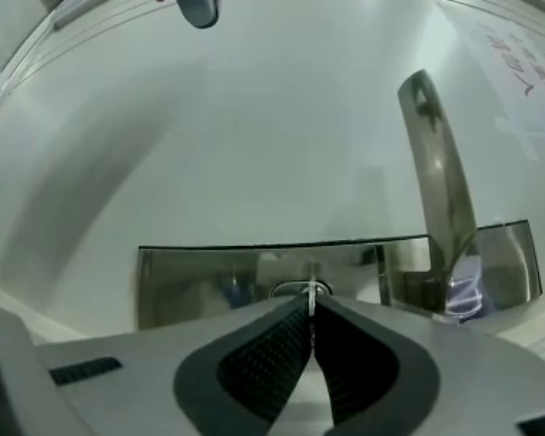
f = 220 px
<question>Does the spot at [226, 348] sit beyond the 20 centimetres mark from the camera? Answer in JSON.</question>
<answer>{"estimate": false}</answer>
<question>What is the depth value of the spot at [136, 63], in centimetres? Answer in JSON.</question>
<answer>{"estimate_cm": 24.7}</answer>
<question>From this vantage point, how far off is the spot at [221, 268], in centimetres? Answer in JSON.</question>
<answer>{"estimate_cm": 15.6}</answer>
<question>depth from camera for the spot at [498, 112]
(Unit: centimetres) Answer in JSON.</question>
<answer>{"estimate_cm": 14.6}</answer>
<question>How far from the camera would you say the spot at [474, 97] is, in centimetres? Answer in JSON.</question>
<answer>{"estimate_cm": 15.5}</answer>
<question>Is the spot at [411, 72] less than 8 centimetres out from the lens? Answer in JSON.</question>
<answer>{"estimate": false}</answer>
